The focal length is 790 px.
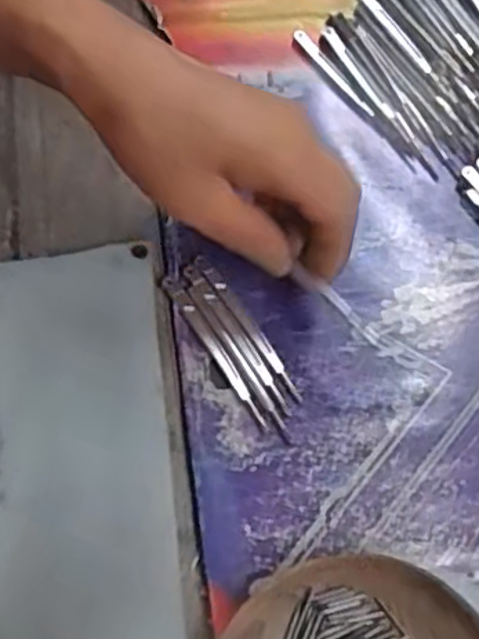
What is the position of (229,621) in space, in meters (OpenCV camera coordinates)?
(-0.003, 0.116, 0.314)

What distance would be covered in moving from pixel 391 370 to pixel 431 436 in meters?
0.035

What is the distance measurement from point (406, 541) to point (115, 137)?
0.205 m

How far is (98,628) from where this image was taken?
12.37 inches

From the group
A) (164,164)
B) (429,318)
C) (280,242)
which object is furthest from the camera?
(429,318)

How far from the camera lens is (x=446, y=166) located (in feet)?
1.327

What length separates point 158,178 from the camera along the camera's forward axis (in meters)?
0.311

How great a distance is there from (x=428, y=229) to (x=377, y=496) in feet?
0.442

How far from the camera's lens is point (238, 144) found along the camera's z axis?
300mm

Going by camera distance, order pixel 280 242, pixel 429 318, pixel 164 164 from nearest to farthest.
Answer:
pixel 164 164
pixel 280 242
pixel 429 318

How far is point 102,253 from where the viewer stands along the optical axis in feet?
1.234

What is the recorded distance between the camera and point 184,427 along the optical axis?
34.9cm

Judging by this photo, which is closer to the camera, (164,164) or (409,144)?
(164,164)

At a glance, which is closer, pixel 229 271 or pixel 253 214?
pixel 253 214

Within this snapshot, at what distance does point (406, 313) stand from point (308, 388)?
0.061m

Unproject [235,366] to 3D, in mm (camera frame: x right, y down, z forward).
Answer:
(-2, 21, 359)

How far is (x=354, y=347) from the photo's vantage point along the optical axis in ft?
1.200

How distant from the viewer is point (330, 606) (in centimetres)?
31.5

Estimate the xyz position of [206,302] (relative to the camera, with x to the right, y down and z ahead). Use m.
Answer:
(-0.015, -0.008, 0.369)

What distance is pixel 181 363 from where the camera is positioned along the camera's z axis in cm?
36.1

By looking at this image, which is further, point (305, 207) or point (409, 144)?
point (409, 144)

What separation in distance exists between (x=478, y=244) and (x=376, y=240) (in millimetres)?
53

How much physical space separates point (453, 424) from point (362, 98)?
18.1 centimetres
